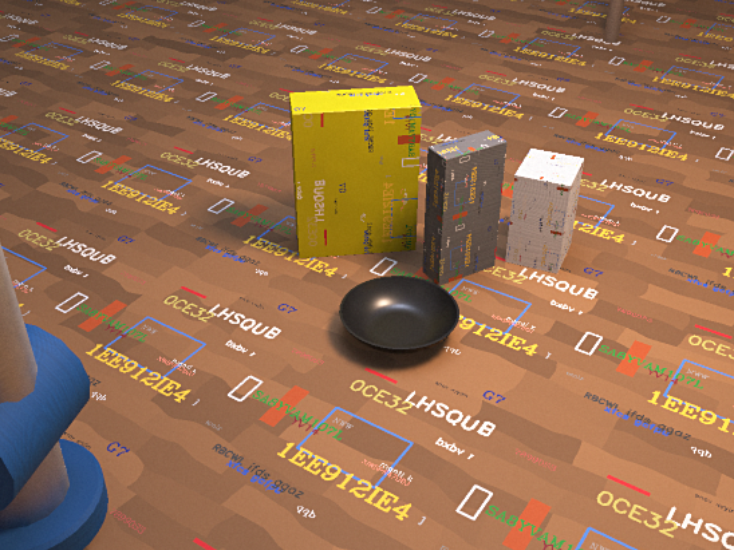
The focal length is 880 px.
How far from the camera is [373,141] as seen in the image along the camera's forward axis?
106.0 cm

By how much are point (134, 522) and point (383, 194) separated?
503 mm

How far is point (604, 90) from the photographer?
158.0 cm

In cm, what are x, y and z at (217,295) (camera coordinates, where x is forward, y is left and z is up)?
(108.0, 18.3, -2.4)

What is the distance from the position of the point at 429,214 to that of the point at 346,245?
13.3 centimetres

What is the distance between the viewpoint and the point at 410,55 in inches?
67.67

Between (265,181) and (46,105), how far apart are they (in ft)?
1.632

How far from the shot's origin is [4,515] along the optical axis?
73.8 cm

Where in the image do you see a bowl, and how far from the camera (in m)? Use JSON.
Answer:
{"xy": [399, 313], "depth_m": 1.044}

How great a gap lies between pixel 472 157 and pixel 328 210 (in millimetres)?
200

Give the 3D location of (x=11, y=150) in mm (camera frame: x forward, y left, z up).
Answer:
(1394, 569, 199)

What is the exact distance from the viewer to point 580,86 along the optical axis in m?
1.594

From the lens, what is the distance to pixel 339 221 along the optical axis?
1.119 m

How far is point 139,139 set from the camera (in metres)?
1.424

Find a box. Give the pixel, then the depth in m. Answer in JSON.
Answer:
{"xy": [462, 206], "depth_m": 1.046}

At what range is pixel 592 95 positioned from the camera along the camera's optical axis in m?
1.561
